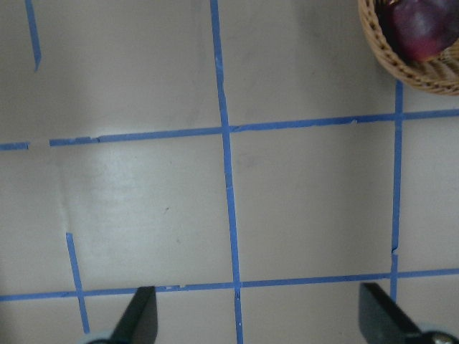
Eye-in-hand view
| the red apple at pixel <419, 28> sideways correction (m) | right by 0.199 |
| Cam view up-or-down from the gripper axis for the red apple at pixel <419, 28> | up |
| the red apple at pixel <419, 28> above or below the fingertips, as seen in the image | above |
